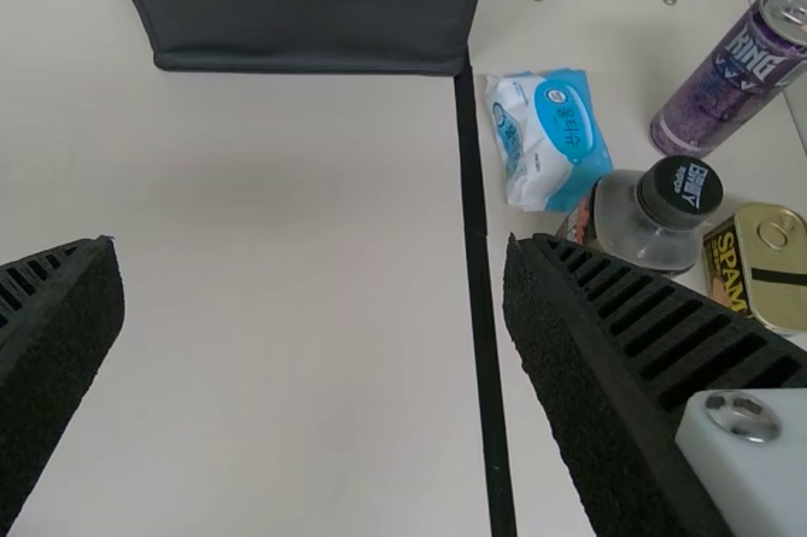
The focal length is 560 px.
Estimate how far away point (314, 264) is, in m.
0.456
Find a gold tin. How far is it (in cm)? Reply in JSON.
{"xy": [755, 255], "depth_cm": 42.0}
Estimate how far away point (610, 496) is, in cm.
7.0
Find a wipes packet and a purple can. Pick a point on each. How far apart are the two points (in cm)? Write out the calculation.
Wipes packet: at (553, 148), depth ≈ 44.9 cm
Purple can: at (760, 56), depth ≈ 38.7 cm
Difference in the image plane ≈ 13.8 cm
Depth difference = 44.9 - 38.7 = 6.2 cm
Total distance = sqrt(difference in the image plane^2 + depth difference^2) = sqrt(13.8^2 + 6.2^2) = 15.1 cm
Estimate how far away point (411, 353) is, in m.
0.428
